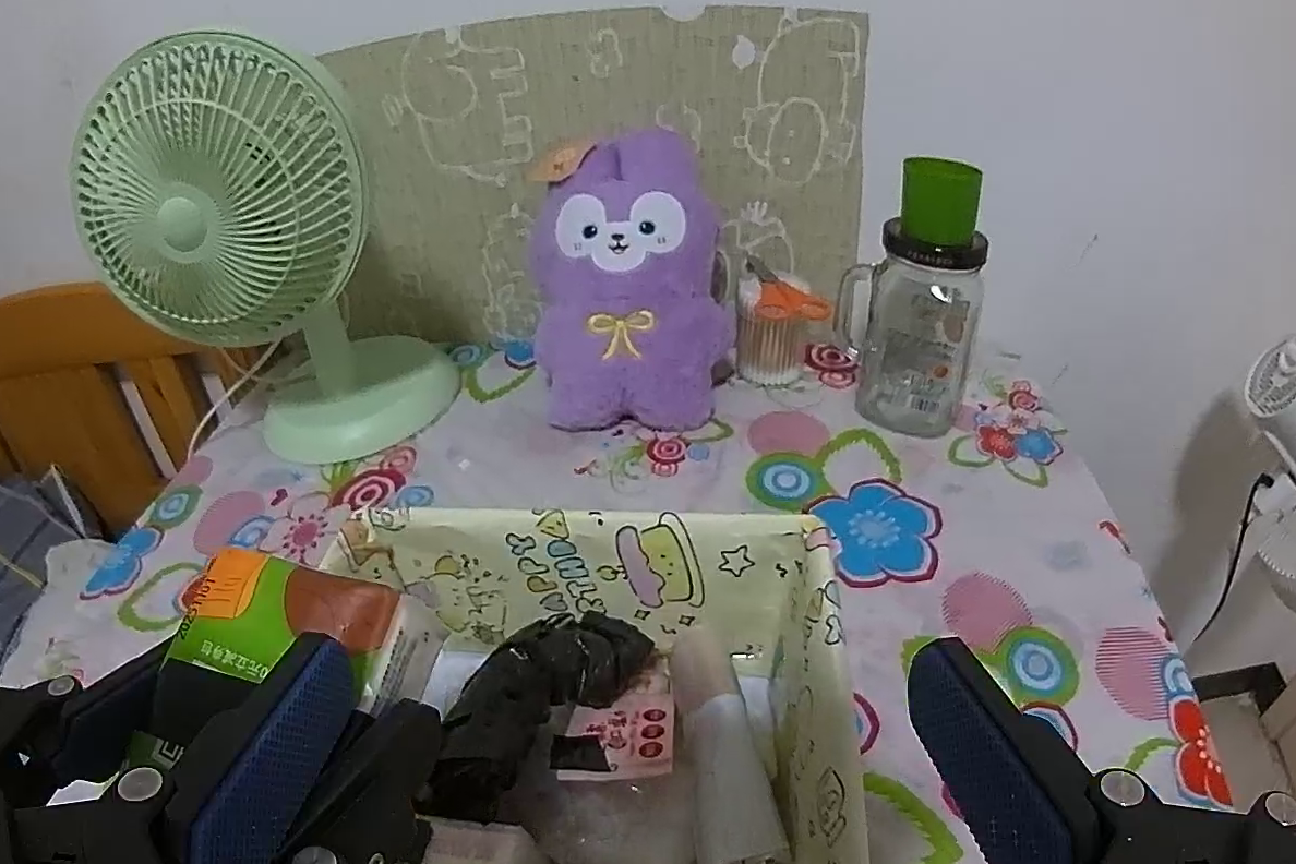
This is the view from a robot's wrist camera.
Question: Between the pack and the table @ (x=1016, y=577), which is nearer the lens?
Answer: the pack

Question: In this picture, how far from the camera is the green fan?
Answer: 31.1 cm

Question: Would the purple plush toy go between two walls 6.4 cm apart? True or false?
Answer: false

Question: Identify whichever of the fabric basket and the small pink printed packet lies farther from the camera.
Answer: the small pink printed packet

Question: What's farther from the viewpoint: the crumpled black bag or the purple plush toy?
Answer: the purple plush toy

Question: What distance separates the green fan @ (x=220, y=194) from the small pink printed packet @ (x=625, y=729)?
Answer: 34.8 cm

